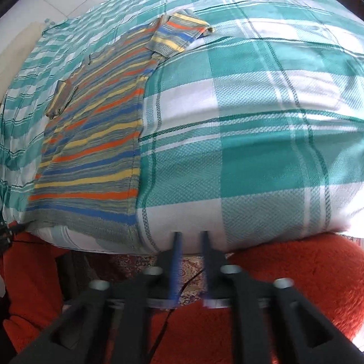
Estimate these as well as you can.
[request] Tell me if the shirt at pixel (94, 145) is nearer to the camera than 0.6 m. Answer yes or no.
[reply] Yes.
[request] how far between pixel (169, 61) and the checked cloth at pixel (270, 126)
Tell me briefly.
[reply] Best guess: 0.204 m.
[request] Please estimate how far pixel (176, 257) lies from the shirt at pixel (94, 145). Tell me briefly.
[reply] About 0.243 m, straight-line.
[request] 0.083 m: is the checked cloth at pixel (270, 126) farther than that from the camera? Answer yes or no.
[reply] Yes.
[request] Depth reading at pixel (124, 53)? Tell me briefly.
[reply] 0.306 m or so.
